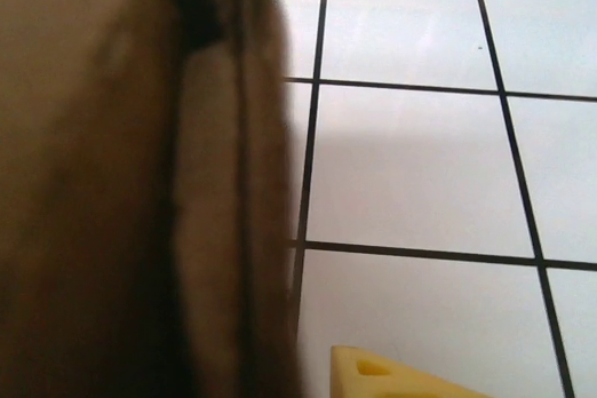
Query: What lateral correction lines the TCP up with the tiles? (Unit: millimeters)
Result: 67 millimeters to the right
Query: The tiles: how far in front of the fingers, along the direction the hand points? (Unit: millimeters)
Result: 126 millimeters
